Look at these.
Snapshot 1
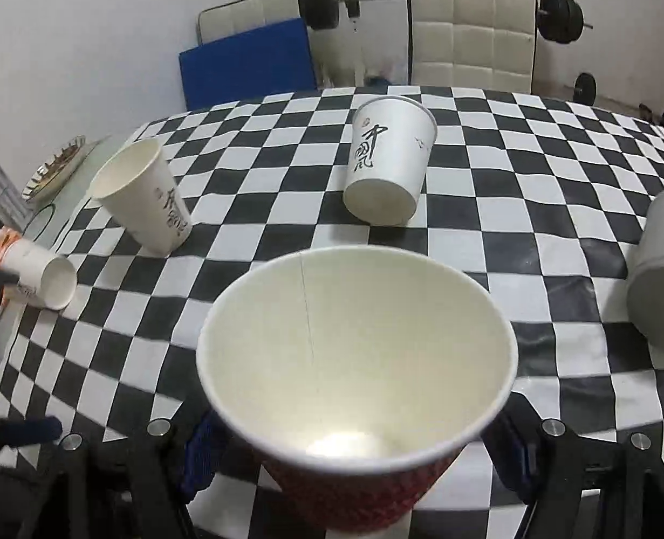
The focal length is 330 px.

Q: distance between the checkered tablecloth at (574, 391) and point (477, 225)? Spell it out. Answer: fourteen centimetres
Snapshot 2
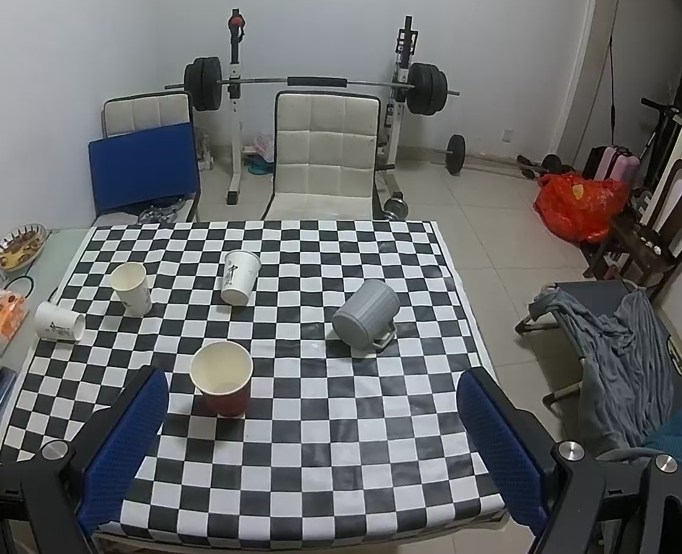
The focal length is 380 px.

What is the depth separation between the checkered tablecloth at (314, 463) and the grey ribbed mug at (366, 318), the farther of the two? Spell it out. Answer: twelve centimetres
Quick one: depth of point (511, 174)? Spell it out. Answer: two hundred eighty-three centimetres
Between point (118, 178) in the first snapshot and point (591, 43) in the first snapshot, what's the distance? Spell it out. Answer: two hundred sixty-two centimetres
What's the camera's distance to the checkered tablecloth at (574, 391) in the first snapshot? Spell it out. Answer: fifteen centimetres
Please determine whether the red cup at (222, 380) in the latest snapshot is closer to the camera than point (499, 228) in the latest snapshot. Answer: yes
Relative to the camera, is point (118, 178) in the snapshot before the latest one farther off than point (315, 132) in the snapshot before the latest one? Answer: no
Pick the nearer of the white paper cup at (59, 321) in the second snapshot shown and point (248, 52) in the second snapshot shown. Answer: the white paper cup at (59, 321) in the second snapshot shown
